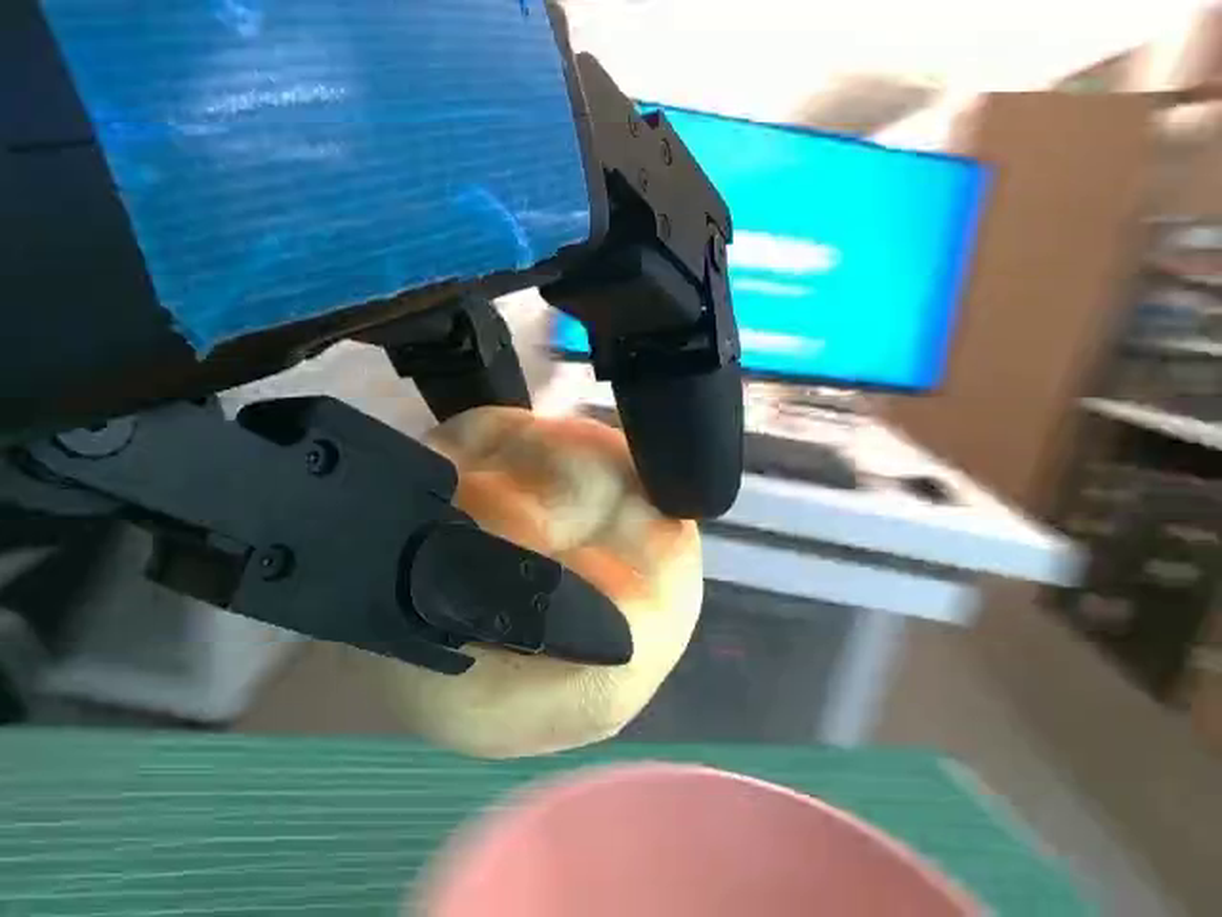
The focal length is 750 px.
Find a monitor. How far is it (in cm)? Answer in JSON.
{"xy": [854, 230], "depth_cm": 101.6}
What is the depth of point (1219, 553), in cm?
219.9
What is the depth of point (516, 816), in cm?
24.9
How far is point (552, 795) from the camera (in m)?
0.263
